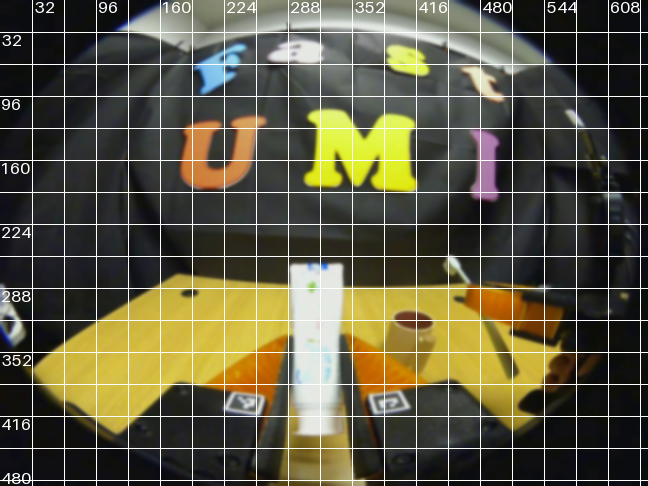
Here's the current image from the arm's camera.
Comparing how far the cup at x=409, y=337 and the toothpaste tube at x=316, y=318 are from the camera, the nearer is the toothpaste tube.
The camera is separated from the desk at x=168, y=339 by 304 mm.
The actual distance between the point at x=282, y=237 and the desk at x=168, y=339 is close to 430 mm.
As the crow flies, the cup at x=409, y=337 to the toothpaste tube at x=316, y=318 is 226 mm.
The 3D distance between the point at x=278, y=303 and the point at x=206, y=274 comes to 300 mm.
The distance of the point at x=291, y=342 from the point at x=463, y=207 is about 728 mm.
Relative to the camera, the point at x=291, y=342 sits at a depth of 126 mm.
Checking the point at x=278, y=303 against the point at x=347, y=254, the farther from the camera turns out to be the point at x=347, y=254.
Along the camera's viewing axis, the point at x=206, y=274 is 647 mm out.
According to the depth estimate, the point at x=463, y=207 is 627 mm from the camera.
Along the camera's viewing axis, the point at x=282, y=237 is 628 mm out.
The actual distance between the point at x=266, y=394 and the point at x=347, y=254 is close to 588 mm.
